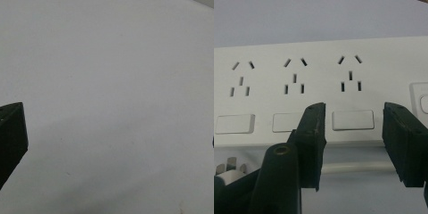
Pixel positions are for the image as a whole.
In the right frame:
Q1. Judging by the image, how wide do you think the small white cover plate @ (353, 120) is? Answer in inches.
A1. It's about 0.5 inches across.

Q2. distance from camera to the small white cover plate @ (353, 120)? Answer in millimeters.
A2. The depth is 139 millimeters.

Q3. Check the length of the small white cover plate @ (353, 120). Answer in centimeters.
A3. 2.9 centimeters or so.

